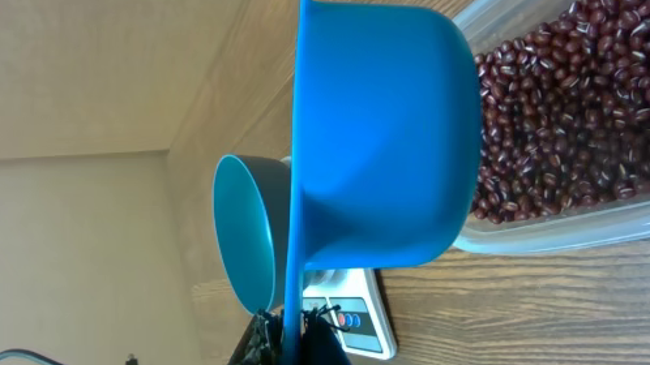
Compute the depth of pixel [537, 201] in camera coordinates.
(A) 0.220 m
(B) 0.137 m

A

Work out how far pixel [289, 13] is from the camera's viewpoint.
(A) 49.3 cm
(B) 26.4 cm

A

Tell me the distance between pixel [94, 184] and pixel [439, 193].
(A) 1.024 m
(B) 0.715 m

A

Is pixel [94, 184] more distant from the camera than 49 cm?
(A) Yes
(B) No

A

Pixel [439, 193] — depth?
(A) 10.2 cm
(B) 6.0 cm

A

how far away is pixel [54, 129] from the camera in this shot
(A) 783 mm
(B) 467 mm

A

